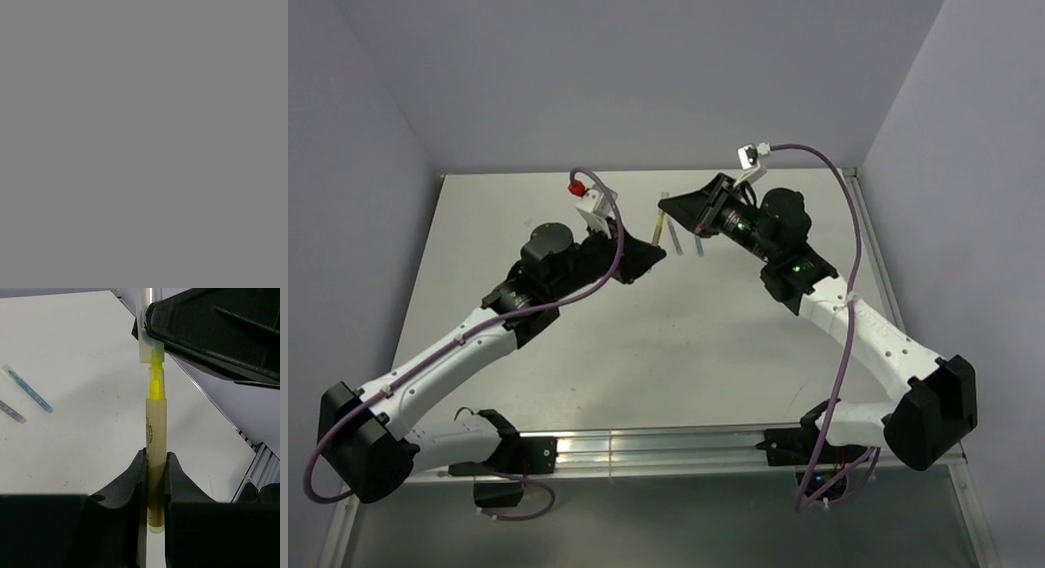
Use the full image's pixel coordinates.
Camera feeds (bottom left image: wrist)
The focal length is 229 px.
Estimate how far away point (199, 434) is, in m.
0.622
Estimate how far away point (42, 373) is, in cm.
46.3
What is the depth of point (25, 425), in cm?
39.8
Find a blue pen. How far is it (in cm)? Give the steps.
Position in the image: (29, 391)
Edge pixels: (3, 365), (51, 411)
Size in pixels = √((51 - 3)² + (411 - 365)²) = 66 px
True size ≈ 12.6 cm
Depth = focal length · true size / size in pixels = 229 · 12.6 / 66 = 43.7 cm
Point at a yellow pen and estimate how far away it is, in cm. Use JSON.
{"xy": [155, 434], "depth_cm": 12.0}
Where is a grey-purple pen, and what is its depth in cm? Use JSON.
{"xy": [2, 403], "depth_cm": 39.0}
